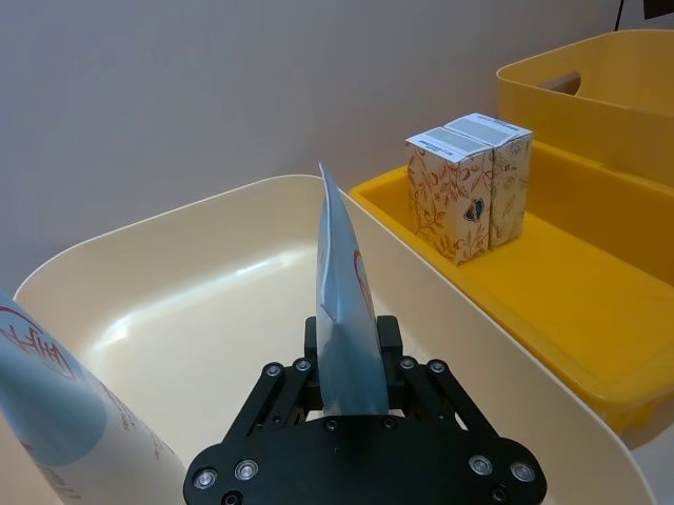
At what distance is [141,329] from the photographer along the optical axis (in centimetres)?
35.1

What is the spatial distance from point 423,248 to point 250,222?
0.17 m

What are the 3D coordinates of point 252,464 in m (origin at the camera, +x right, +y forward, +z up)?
(-0.025, 0.123, -0.063)

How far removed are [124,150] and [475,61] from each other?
12.96 inches

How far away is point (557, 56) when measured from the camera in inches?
16.76

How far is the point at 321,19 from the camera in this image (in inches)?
12.80

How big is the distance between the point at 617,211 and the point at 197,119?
33.3 centimetres

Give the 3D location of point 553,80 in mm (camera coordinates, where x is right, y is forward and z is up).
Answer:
(233, 440, 187)

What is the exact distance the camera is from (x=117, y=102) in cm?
29.6

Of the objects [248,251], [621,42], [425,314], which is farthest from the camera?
[621,42]

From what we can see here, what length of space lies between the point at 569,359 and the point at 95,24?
0.34 meters

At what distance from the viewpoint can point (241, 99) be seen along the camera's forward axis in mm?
331

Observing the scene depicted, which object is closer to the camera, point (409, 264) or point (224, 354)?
point (409, 264)

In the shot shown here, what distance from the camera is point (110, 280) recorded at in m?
0.34

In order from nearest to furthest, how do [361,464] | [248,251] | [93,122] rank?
[361,464], [93,122], [248,251]

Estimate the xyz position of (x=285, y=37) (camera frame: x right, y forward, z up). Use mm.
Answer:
(-39, 321, 169)

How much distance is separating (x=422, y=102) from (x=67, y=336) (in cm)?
37.0

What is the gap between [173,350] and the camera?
0.33 meters

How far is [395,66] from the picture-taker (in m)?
0.37

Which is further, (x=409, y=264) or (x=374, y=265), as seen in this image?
(x=374, y=265)

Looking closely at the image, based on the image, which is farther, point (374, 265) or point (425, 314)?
point (374, 265)

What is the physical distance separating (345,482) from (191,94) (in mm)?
294

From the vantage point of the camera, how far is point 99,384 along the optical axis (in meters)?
0.18
